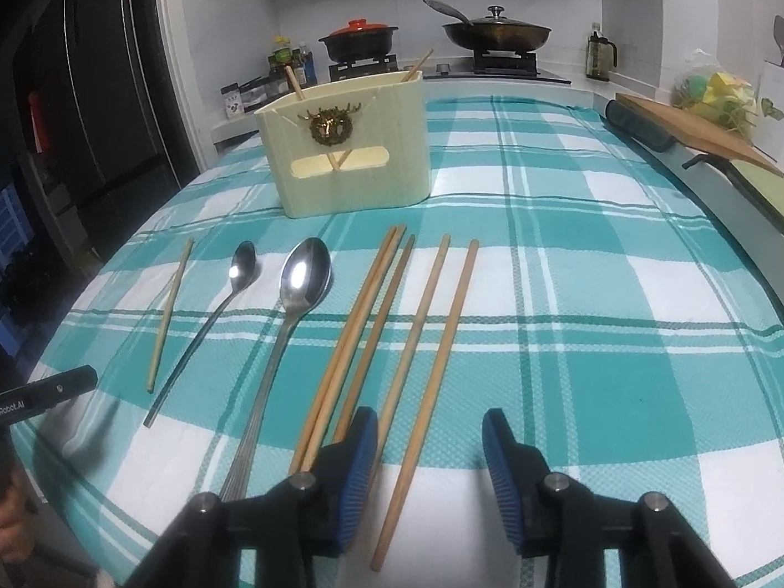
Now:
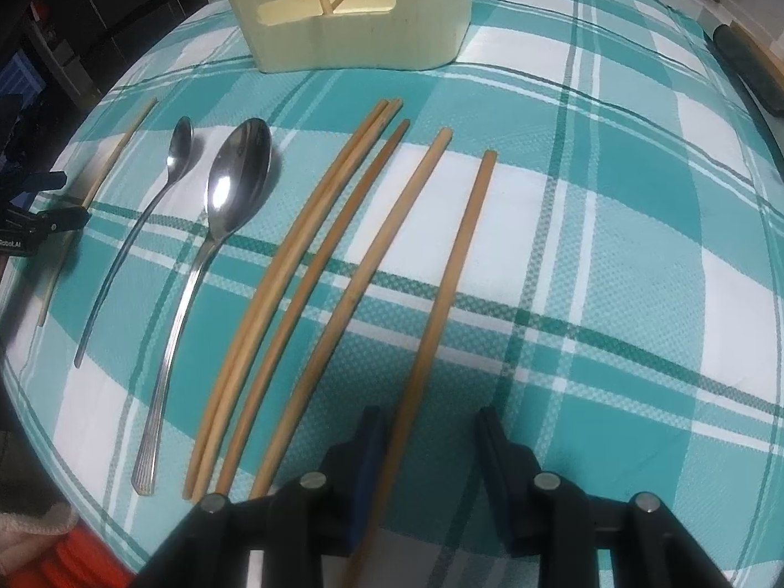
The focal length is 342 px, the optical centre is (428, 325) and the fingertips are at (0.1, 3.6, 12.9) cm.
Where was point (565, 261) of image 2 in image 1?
[536, 286]
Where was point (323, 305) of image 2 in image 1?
[391, 340]
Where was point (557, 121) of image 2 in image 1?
[507, 216]
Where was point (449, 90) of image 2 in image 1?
[433, 214]
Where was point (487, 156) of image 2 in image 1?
[472, 244]
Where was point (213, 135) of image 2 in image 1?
[267, 259]
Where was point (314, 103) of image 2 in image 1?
[343, 234]
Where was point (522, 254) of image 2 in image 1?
[508, 289]
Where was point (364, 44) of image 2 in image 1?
[369, 190]
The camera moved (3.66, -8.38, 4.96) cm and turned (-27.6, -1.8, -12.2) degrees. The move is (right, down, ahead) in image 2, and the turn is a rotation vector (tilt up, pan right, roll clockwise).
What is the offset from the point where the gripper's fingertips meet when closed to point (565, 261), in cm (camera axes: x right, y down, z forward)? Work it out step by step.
In image 1: (536, 286)
Lens distortion: small
With the camera's turn undone = (536, 286) rotated by (27.6, 1.8, 12.2) degrees = (595, 126)
Shift in y = 126 - 261 = -135 px
Pixels from centre = 126 - 325 = -199 px
Depth = (focal length * move down - pixels from centre * move ahead) / shift = (342 * (-8.38) - (-199) * 4.96) / (-135) = (-2865.96 - (-987.04)) / (-135) = -1878.92 / (-135) = 13.9 cm
Right of the camera ~ 6.0 cm
Down from the camera ~ -2.8 cm
Offset = (right, down, depth) - fingertips = (6.0, -2.8, 13.9) - (0.1, 3.6, 12.9) = (5.9, -6.4, 1.0) cm
Would the fingertips close on that exact spot? no
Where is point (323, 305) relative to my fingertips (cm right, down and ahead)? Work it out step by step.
In image 1: (391, 340)
Lens distortion: small
With the camera's turn undone = (391, 340) rotated by (27.6, 1.8, 12.2) degrees = (415, 158)
Shift in y = 158 - 305 = -147 px
Pixels from centre = 158 - 325 = -167 px
Depth = (focal length * move down - pixels from centre * move ahead) / shift = (342 * (-8.38) - (-167) * 4.96) / (-147) = (-2865.96 - (-828.32)) / (-147) = -2037.64 / (-147) = 13.9 cm
Right of the camera = (x - centre x) * depth / focal length = (323 - 428) * 13.9 / 342 = -4.3 cm
Down from the camera = (y - centre y) * depth / focal length = (305 - 325) * 13.9 / 342 = -0.8 cm
Offset = (right, down, depth) - fingertips = (-4.3, -0.8, 13.9) - (0.1, 3.6, 12.9) = (-4.4, -4.4, 1.0) cm
Would the fingertips close on that exact spot? no
